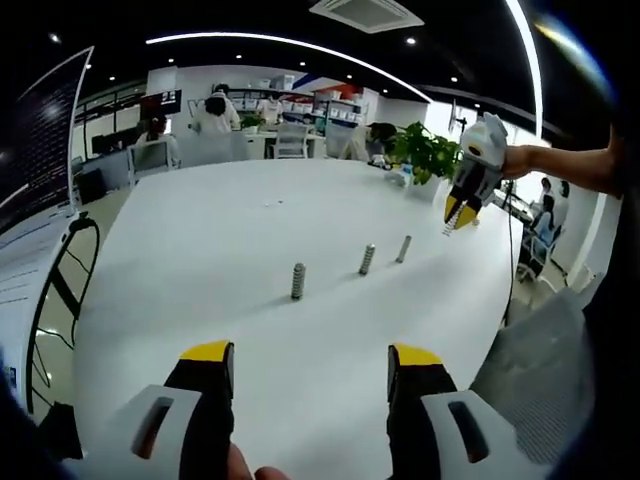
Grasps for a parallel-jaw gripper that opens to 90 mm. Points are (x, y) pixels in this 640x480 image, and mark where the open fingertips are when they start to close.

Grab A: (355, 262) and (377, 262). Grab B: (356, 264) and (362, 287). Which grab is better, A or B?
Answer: A

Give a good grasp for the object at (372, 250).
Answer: [[356, 255], [377, 268]]

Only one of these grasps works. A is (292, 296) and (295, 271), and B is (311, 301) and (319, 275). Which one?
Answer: A

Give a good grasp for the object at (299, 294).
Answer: [[277, 281], [319, 286]]

